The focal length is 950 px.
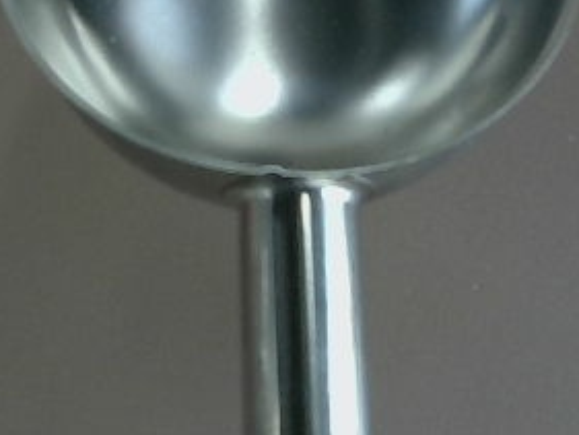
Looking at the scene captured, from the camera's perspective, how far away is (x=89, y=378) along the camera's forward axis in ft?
0.881

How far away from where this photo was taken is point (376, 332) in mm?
269

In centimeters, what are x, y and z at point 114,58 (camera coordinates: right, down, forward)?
(-2.7, -2.4, 14.4)

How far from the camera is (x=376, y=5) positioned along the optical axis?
5.82 inches

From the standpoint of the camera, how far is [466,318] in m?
0.269

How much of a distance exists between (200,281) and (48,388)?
0.172 feet

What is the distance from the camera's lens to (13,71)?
283mm

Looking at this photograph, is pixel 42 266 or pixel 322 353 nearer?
pixel 322 353

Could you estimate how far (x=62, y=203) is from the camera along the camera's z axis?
276mm

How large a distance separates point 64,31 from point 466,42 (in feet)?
0.206

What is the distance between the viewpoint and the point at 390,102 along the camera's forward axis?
0.478 feet

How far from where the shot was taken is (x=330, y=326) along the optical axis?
0.122 m

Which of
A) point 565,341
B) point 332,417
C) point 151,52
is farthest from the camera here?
point 565,341

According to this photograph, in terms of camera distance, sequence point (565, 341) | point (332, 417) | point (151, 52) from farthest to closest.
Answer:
point (565, 341)
point (151, 52)
point (332, 417)

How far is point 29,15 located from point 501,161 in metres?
0.165

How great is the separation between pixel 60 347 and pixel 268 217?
0.528 ft

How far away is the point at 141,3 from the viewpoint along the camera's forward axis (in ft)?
0.478

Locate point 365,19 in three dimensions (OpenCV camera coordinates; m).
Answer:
(0.012, -0.031, 0.147)

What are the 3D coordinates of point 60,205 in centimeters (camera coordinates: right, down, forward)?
(-6.7, -0.4, 27.6)

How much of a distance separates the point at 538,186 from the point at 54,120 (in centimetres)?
14.2

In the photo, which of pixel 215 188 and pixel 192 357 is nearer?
pixel 215 188

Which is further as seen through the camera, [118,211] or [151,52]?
[118,211]

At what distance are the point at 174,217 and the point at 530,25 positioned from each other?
143mm
